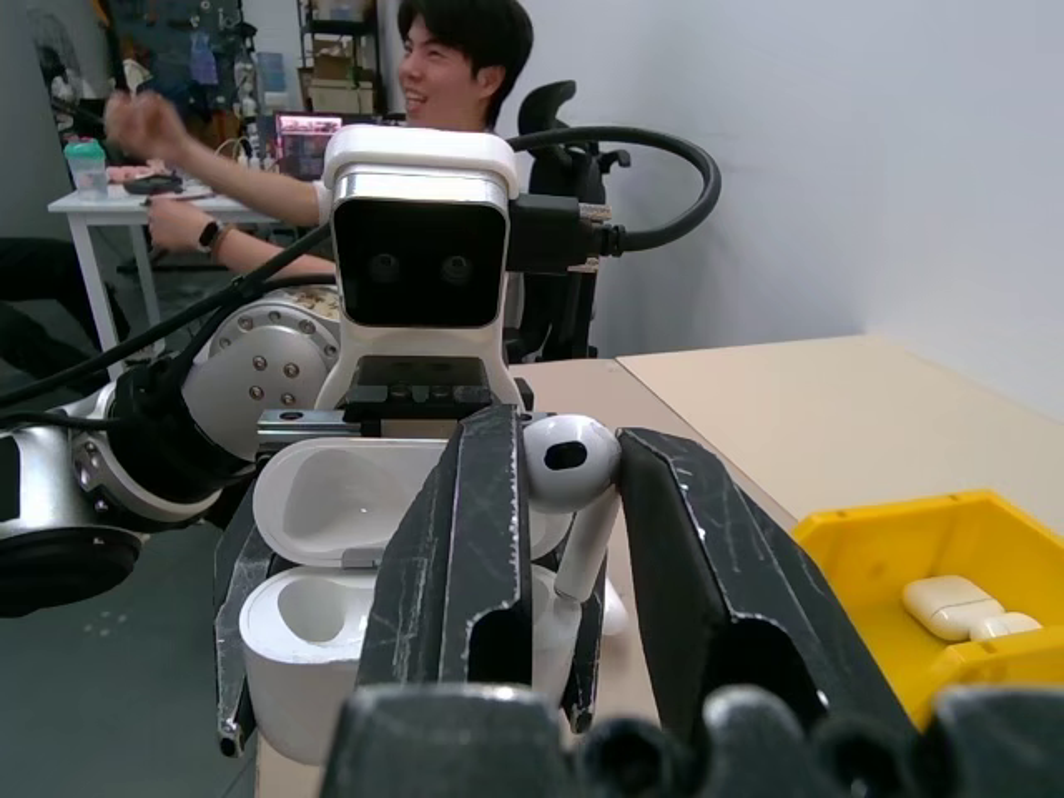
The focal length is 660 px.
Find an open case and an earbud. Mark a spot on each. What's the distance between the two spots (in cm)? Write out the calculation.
Open case: at (339, 625), depth ≈ 11.6 cm
Earbud: at (571, 461), depth ≈ 9.6 cm
Gap in the image plane ≈ 5.1 cm
Depth gap = 11.6 - 9.6 = 2.0 cm
Total distance = √(gap in the image plane² + depth gap²) = √(5.1² + 2.0²) = 5.5 cm
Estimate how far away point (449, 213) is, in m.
0.143
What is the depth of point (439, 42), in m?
0.908
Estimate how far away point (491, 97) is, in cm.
96.1
